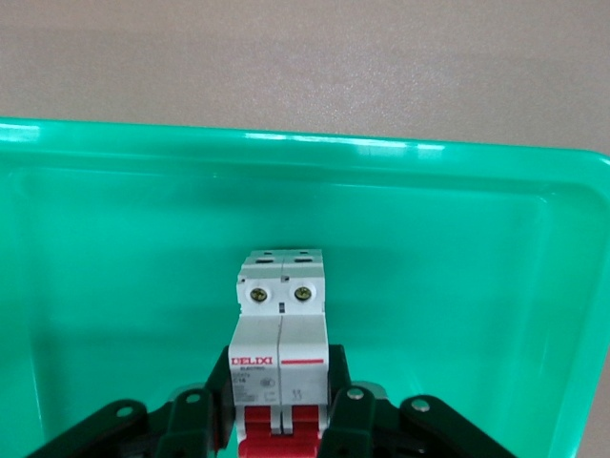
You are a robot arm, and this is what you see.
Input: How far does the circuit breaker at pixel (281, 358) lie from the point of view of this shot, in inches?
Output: 5.1 in.
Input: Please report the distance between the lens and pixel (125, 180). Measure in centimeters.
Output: 18.7 cm.
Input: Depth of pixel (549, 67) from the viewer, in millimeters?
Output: 174 mm.
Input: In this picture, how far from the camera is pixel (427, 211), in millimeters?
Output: 191 mm.
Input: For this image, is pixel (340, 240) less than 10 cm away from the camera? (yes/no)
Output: No.
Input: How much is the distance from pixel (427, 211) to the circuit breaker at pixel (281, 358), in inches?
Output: 4.3 in.
